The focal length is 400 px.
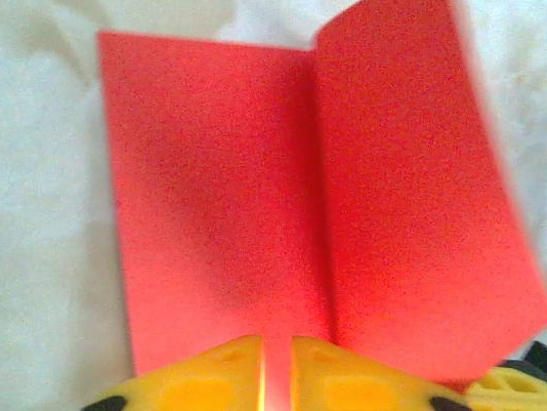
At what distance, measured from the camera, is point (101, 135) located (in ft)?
0.264

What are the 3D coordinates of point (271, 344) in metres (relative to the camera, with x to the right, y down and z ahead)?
(0.000, 0.039, 0.114)

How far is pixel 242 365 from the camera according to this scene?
0.075 meters

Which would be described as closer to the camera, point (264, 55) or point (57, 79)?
point (57, 79)

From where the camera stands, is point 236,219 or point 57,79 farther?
point 236,219

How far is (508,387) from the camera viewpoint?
0.137 m

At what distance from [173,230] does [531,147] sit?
0.171 meters

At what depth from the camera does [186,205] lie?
0.093 metres

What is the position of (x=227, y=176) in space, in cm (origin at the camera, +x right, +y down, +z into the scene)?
(-1.1, -0.7, 9.8)

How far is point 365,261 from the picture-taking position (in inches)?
4.05

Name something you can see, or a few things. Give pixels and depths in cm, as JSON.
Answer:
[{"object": "red paper", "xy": [260, 185], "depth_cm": 10.3}]

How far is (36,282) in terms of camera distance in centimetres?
7.8

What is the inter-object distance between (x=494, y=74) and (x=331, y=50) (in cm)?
9.9

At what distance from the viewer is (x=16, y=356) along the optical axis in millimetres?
79

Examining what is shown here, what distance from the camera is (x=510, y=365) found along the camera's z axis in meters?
0.152

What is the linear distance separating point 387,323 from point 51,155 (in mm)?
88

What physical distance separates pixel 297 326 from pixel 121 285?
0.053 m
